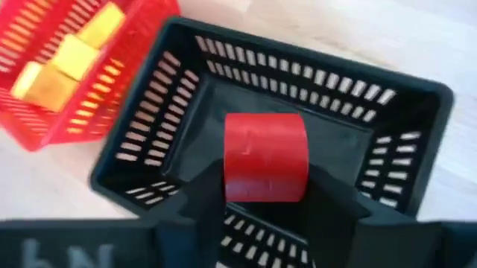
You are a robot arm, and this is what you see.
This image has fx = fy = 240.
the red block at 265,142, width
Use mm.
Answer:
30
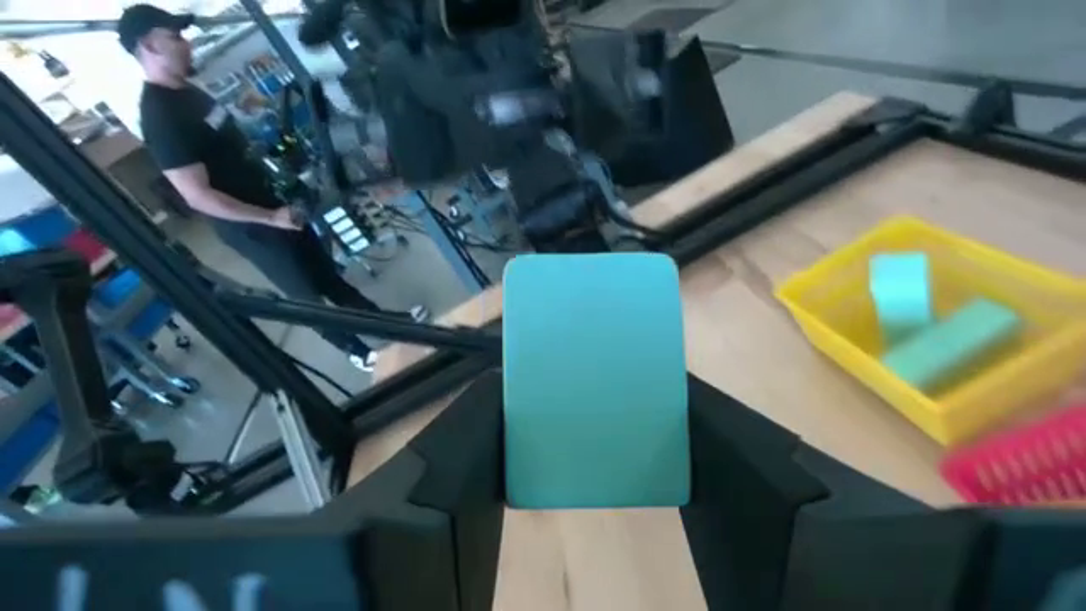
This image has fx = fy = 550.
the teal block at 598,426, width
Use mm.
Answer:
31
